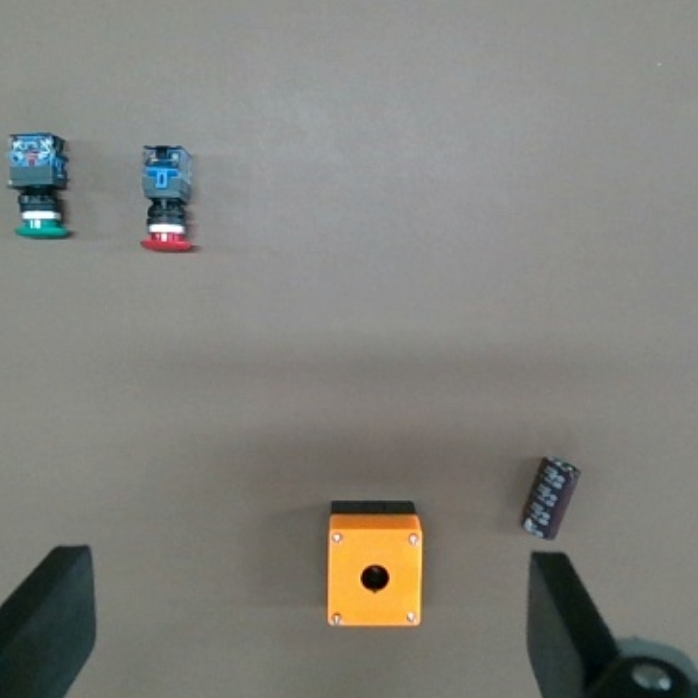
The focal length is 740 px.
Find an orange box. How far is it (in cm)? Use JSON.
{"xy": [372, 535], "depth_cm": 57.0}
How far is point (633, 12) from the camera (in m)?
0.596
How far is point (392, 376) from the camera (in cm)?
61.9
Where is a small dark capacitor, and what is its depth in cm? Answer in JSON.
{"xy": [557, 480], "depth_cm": 60.6}
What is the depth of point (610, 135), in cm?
60.5
